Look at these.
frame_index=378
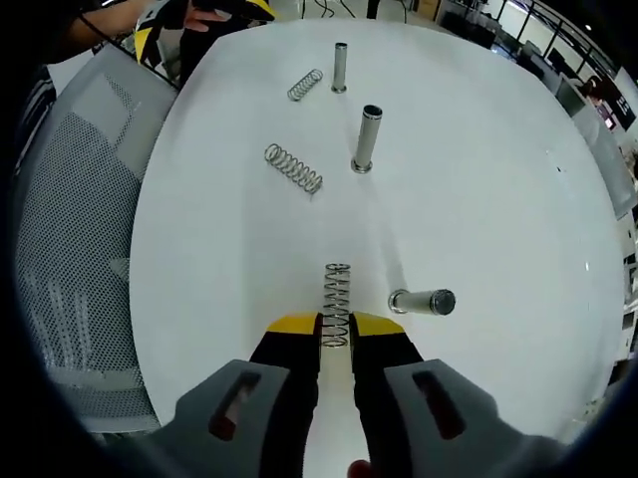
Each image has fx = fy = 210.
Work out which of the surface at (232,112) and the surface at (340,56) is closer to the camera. The surface at (340,56).
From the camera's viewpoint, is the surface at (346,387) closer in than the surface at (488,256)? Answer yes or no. Yes.
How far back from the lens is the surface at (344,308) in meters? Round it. 0.12 m.
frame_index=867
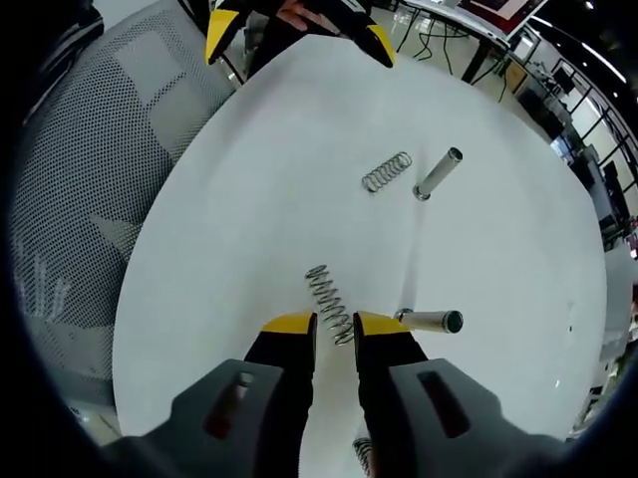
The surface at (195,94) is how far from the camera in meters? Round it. 0.18 m.
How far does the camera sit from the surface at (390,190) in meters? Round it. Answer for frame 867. 0.17 m.
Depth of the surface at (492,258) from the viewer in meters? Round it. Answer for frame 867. 0.16 m.
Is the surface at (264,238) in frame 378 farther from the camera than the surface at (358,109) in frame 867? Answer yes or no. No.
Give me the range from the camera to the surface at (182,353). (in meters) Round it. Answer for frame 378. 0.11 m.
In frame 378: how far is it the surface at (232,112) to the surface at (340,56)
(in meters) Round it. 0.13 m.
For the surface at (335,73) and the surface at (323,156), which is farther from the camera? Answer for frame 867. The surface at (335,73).
